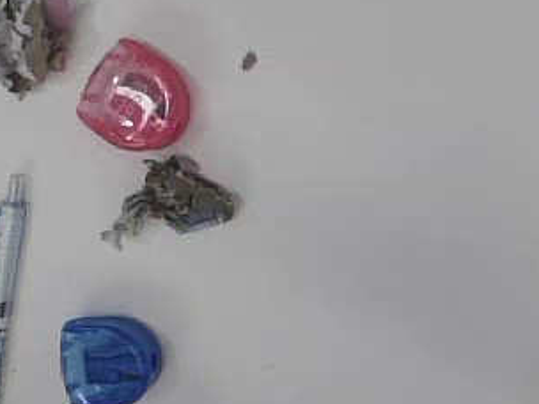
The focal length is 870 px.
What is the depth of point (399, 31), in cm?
31.1
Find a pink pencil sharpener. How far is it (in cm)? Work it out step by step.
Position in the image: (133, 105)
Edge pixels: (96, 71), (183, 129)
Span in the image = √((183 - 96)² + (129 - 71)²) = 105 px
Real span ≈ 4.1 cm
Distance = focal length · real span / span in the image = 870 · 4.1 / 105 = 34.0 cm
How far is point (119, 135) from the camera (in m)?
0.33
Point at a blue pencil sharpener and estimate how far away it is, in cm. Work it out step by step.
Position in the image: (109, 353)
Edge pixels: (61, 364), (160, 364)
Span in the image = 160 - 61 = 99 px
Real span ≈ 4.1 cm
Distance = focal length · real span / span in the image = 870 · 4.1 / 99 = 36.0 cm
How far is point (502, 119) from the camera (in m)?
0.31
